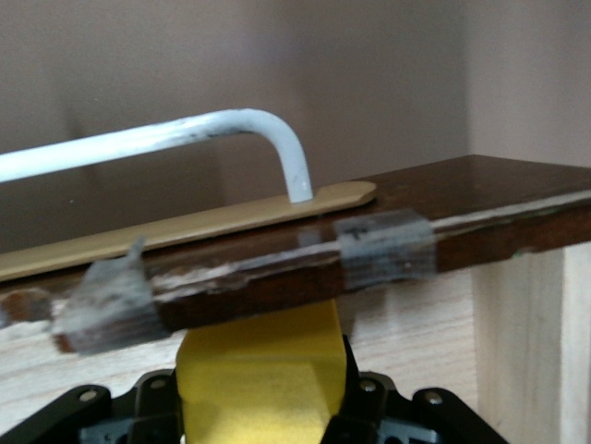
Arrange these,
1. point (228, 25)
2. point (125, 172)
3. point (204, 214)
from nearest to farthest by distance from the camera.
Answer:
point (204, 214)
point (228, 25)
point (125, 172)

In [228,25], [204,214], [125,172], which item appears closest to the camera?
[204,214]

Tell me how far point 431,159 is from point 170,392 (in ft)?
0.721

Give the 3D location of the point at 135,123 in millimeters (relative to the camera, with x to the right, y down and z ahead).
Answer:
(-106, -65, 231)

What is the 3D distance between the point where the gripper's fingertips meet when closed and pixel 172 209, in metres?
0.136

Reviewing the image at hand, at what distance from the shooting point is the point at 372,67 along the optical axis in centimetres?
23.2

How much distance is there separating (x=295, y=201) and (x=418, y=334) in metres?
0.100

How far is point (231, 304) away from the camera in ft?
0.256

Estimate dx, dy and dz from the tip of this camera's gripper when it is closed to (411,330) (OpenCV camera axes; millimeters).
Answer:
(64, -10, 3)

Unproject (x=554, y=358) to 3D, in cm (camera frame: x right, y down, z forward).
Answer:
(8.4, 4.4, 11.6)

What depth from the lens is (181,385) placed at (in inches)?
4.27

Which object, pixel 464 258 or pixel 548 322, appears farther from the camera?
pixel 548 322

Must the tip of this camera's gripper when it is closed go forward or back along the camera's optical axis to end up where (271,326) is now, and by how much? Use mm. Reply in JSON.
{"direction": "back", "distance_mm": 46}

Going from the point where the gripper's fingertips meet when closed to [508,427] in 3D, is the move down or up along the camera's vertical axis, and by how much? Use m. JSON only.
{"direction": "down", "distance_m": 0.030}

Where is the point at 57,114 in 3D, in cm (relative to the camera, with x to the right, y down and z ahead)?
(-15.3, -7.0, 22.6)

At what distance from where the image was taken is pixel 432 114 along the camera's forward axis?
9.62 inches

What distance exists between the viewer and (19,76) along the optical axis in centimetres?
21.8

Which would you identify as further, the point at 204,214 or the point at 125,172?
the point at 125,172

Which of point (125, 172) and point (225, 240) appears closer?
point (225, 240)

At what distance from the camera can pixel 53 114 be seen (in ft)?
0.741

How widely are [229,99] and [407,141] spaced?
0.408ft

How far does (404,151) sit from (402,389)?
0.505 feet

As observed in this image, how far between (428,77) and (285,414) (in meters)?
0.221

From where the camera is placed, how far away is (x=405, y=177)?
0.487 ft

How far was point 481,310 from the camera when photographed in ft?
0.517

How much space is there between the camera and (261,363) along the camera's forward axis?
10.6cm

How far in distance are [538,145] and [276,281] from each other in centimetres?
26.3
